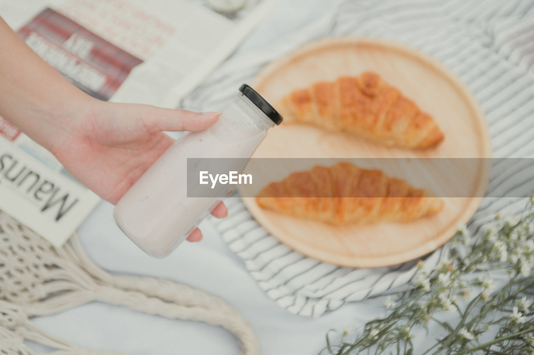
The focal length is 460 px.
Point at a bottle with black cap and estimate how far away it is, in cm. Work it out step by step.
Position in the image: (183, 180)
Endpoints: (132, 239), (263, 98)
Apparent span = √((263 − 132)² + (239 − 98)²) = 192 px
True span ≈ 15.1 cm
Depth = focal length × true span / apparent span = 460 × 15.1 / 192 = 36.2 cm
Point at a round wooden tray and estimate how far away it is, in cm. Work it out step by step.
Position in the image: (341, 146)
Endpoints: (362, 39), (384, 265)
Apparent span = √((384 − 362)² + (265 − 39)²) = 227 px
True span ≈ 24.6 cm
Depth = focal length × true span / apparent span = 460 × 24.6 / 227 = 49.9 cm
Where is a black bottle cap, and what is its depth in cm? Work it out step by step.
Position in the image: (261, 103)
Endpoints: (241, 85), (281, 122)
Apparent span = √((281 − 241)² + (122 − 85)²) = 54 px
True span ≈ 4.1 cm
Depth = focal length × true span / apparent span = 460 × 4.1 / 54 = 34.9 cm
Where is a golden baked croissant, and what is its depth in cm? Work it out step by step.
Position in the image: (347, 196)
Endpoints: (260, 191), (443, 202)
Apparent span = √((443 − 260)² + (202 − 191)²) = 183 px
True span ≈ 18.5 cm
Depth = focal length × true span / apparent span = 460 × 18.5 / 183 = 46.5 cm
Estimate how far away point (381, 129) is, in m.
0.486
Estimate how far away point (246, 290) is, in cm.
47.5
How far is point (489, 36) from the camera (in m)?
0.535
